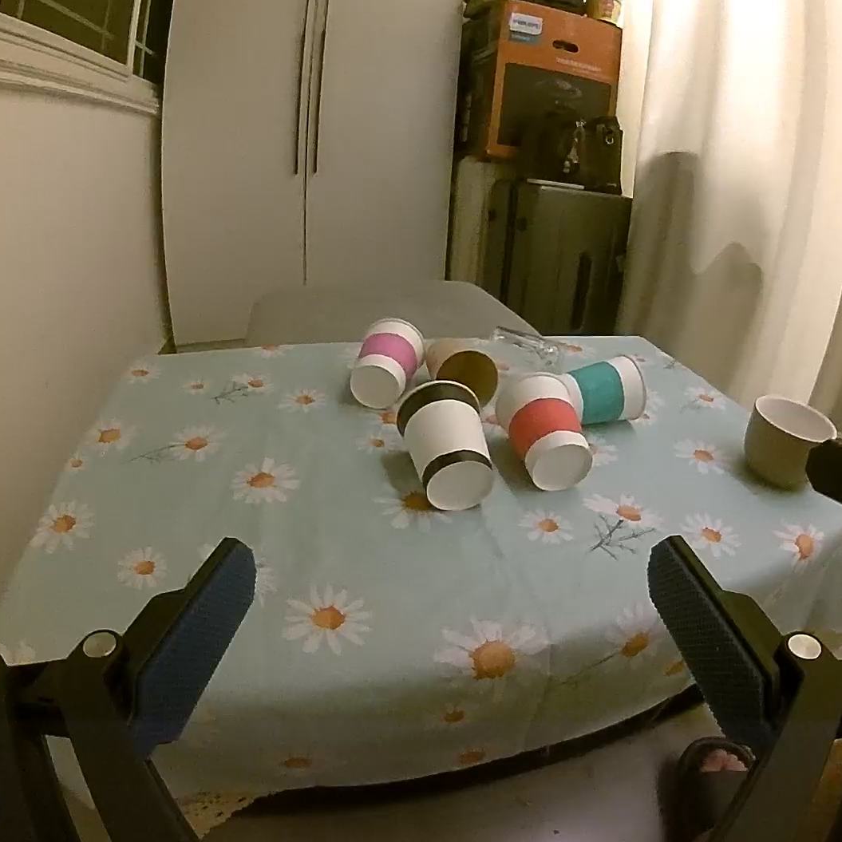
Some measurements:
How far should the jaws open to grab the red-banded cup near x=534, y=406?
2.4 in.

Whats the length of the red-banded cup near x=534, y=406
4.2 in.

What's the depth to the red-banded cup near x=534, y=406?
16.6 in.

